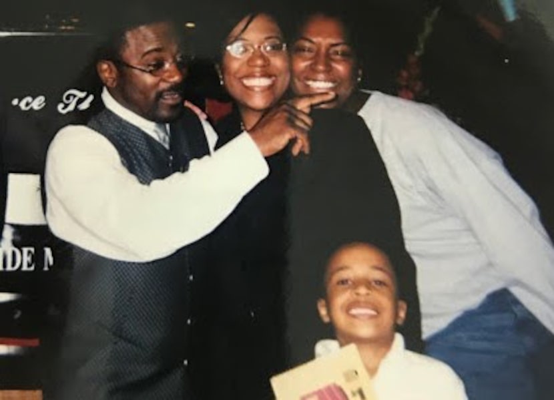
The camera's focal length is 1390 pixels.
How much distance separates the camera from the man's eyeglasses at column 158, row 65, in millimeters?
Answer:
2638 millimeters, roughly.
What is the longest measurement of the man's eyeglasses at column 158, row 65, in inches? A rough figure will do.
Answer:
Around 6 inches, longest side.
